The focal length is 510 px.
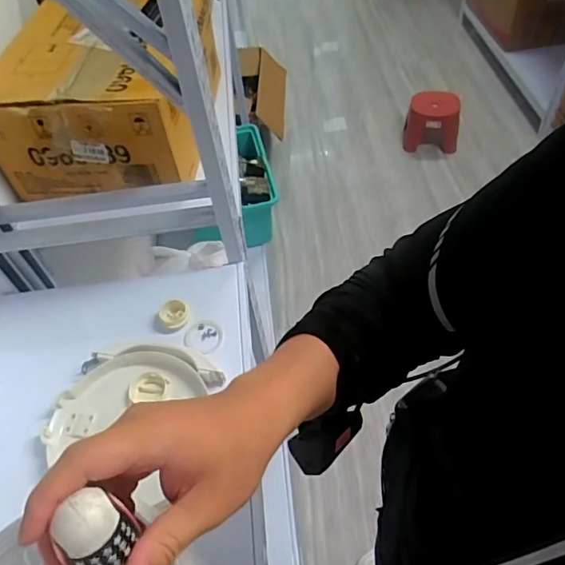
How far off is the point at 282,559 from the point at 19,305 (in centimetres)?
108.0

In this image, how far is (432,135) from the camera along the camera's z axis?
2453 mm

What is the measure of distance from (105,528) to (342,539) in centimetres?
146.7

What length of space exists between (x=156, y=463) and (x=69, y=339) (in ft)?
2.072

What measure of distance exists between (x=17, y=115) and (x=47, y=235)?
7.87 inches

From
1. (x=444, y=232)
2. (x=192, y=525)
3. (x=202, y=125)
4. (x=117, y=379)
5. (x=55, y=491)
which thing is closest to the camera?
(x=55, y=491)

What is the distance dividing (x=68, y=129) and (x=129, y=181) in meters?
0.129

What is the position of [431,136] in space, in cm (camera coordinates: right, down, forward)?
(73.9, -72.8, 249.5)

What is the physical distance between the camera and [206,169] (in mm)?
721

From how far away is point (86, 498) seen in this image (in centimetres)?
24.5

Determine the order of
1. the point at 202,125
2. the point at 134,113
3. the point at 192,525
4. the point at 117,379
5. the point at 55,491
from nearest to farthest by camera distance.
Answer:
the point at 55,491, the point at 192,525, the point at 202,125, the point at 117,379, the point at 134,113

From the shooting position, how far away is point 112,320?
885mm

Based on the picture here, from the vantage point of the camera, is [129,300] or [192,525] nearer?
[192,525]

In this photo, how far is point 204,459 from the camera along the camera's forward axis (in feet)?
0.905

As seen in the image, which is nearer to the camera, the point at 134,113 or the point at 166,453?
the point at 166,453

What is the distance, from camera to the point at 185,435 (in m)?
0.273

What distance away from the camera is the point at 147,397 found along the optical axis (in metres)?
0.710

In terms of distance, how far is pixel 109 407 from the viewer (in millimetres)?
695

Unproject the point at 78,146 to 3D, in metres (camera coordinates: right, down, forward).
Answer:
(-0.346, -0.231, 0.859)

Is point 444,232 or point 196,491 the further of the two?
point 444,232

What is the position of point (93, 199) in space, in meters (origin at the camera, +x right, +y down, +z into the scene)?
(-0.306, -0.135, 0.819)

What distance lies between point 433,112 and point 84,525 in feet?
8.270

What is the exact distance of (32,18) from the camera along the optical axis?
0.972 metres
